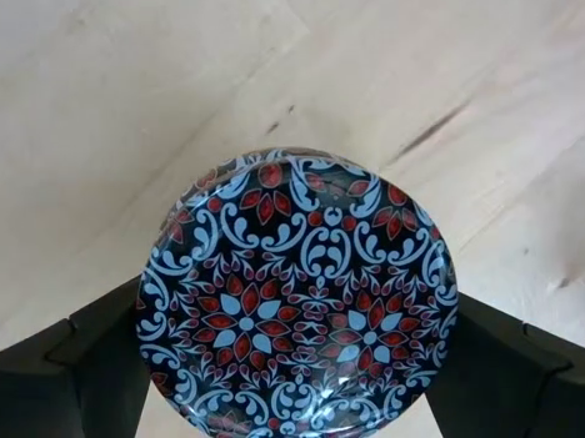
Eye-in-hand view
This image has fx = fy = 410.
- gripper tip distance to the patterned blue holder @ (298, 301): 0.03 metres.
